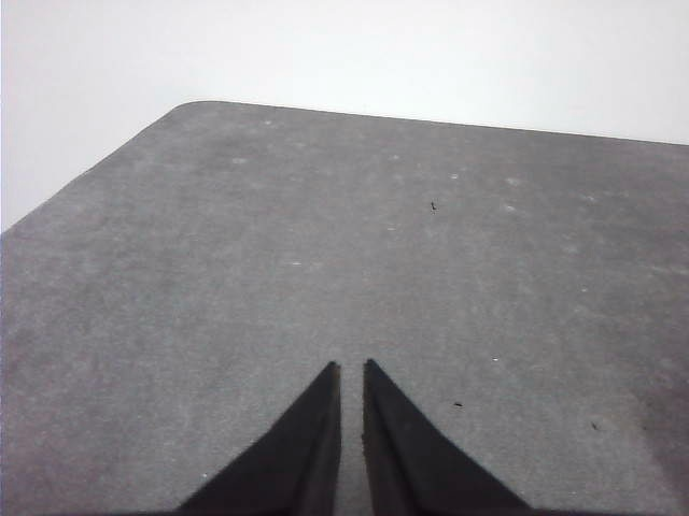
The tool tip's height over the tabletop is 11.9cm.
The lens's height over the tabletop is 21.1cm.
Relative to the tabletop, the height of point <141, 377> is 0.0cm.
